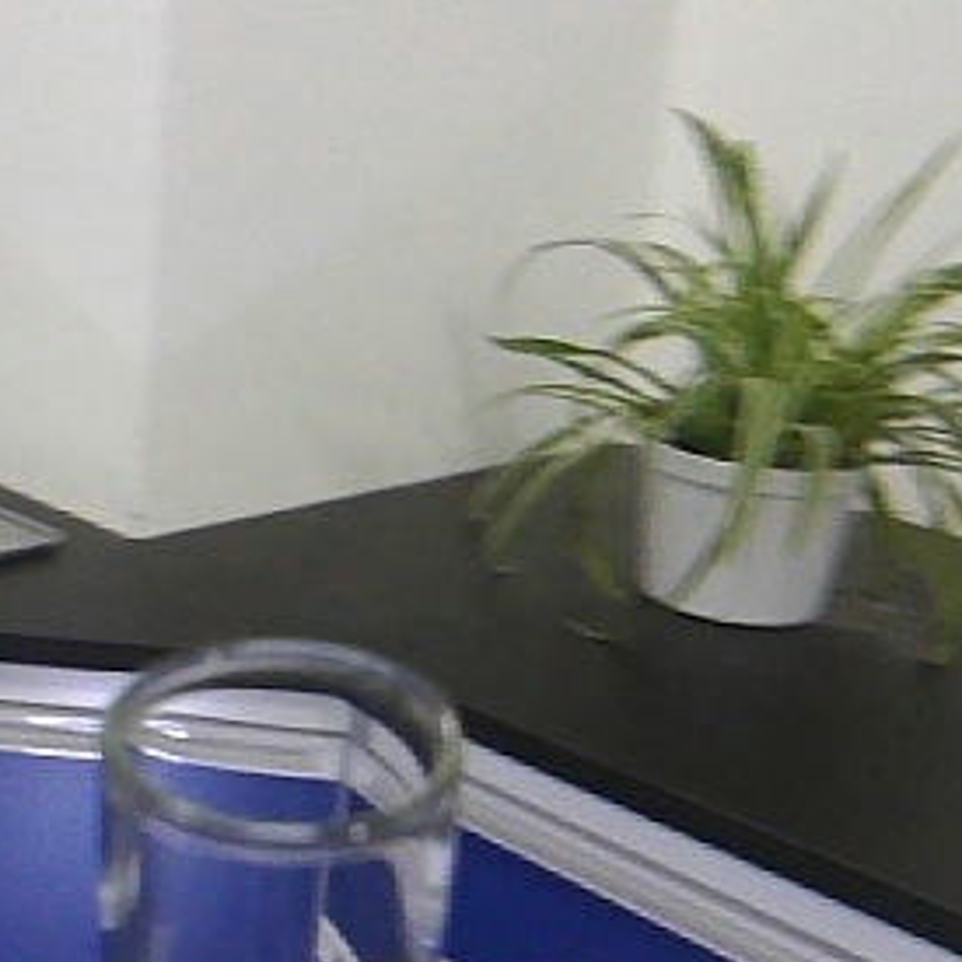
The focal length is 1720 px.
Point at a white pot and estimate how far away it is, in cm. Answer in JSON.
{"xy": [778, 575], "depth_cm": 130.4}
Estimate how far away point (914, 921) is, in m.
0.935
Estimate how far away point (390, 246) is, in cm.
150.8
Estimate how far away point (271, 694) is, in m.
0.095
